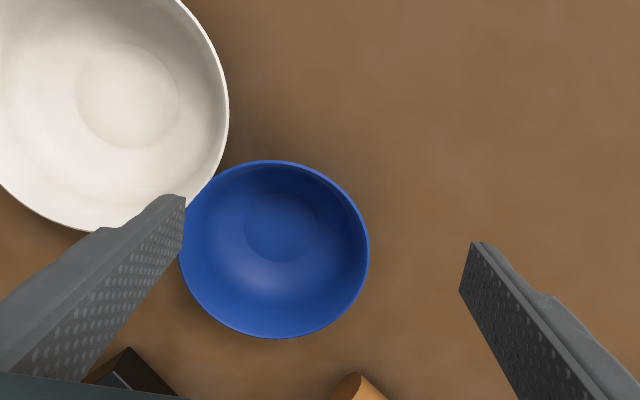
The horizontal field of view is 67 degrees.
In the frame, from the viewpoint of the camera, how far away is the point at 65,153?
0.292 m

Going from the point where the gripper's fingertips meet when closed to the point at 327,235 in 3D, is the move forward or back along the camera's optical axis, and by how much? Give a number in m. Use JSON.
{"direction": "forward", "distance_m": 0.102}

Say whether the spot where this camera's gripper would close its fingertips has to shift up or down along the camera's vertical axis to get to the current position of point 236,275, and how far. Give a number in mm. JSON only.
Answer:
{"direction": "down", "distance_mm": 29}

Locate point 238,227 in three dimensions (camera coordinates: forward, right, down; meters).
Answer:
(0.311, -0.052, 0.018)

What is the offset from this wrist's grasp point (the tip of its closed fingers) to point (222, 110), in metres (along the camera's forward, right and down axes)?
(0.048, -0.054, -0.066)

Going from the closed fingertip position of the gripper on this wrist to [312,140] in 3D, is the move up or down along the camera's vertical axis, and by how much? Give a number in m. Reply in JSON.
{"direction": "up", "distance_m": 0.056}

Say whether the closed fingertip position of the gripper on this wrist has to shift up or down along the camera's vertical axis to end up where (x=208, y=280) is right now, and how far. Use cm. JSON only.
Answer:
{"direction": "down", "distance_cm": 2.9}

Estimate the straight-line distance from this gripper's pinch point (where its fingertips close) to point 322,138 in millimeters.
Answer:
111

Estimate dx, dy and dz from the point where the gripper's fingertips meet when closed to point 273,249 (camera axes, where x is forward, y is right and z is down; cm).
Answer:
(10.9, -3.3, 1.3)

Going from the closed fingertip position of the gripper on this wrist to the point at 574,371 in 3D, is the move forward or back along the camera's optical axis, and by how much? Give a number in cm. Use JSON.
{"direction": "back", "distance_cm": 8.7}

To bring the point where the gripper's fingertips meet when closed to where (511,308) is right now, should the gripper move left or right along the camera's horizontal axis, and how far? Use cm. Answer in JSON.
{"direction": "right", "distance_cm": 6.0}

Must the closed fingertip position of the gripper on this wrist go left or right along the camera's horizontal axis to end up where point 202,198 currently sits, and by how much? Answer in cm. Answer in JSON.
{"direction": "left", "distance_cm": 6.7}

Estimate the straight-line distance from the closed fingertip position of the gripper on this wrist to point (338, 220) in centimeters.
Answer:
9.5

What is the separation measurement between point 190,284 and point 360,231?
0.333 ft

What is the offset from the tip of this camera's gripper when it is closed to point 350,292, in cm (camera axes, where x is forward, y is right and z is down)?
(7.4, 1.5, 3.4)

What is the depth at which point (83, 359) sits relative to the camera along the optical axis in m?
0.122

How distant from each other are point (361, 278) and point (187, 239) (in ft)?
0.332

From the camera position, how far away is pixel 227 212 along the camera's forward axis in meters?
0.304

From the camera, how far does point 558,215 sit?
31.5 centimetres

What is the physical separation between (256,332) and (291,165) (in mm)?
103
